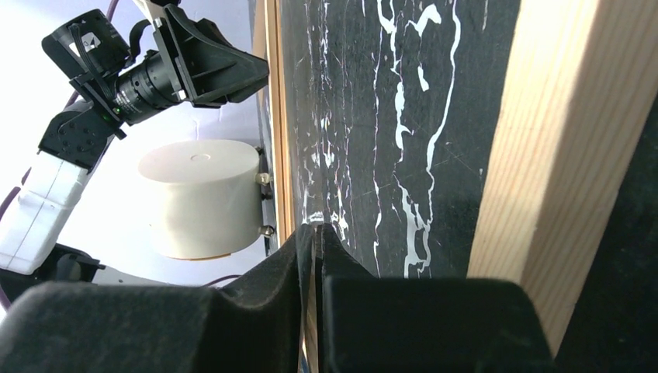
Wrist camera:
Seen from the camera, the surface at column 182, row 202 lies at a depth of 612 millimetres.
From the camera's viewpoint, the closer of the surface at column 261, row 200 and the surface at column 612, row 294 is the surface at column 612, row 294.
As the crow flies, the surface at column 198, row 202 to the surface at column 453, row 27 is 589 millimetres.
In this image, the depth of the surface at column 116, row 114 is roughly 397 millimetres.
